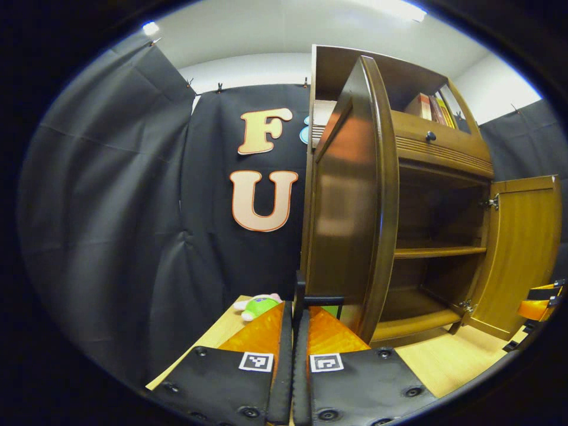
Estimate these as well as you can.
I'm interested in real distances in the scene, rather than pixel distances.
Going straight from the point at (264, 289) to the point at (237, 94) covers 50 inches.
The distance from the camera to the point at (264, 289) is 36 inches.
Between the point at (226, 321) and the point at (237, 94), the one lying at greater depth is the point at (237, 94).
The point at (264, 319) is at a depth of 4 inches.
